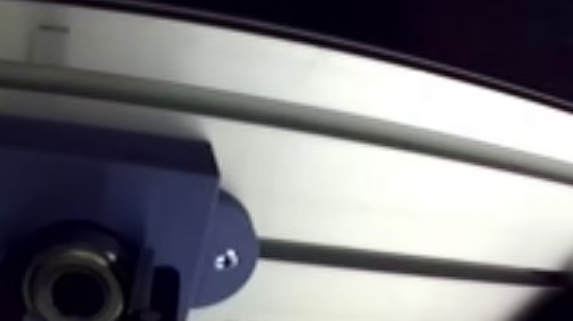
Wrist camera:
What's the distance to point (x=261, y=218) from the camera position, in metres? 0.211
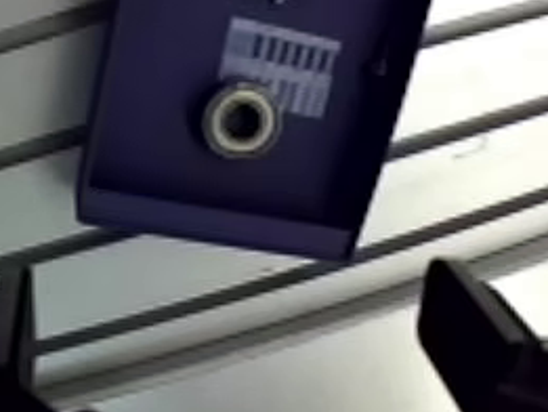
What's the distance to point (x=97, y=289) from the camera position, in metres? 0.374
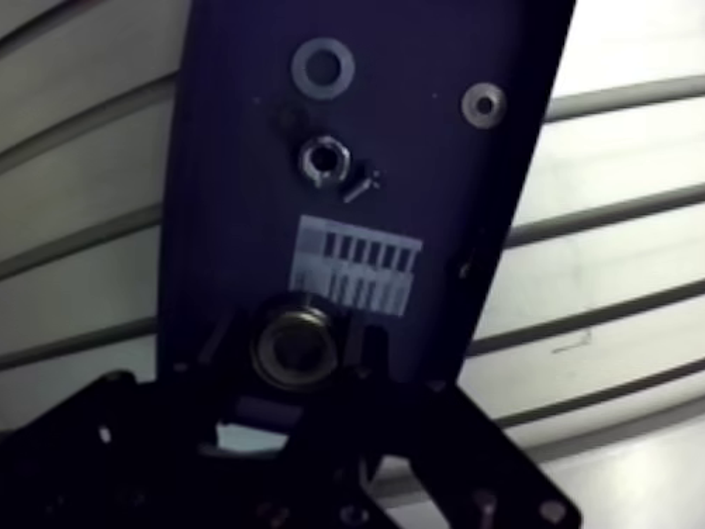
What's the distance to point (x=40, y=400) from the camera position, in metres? 0.270
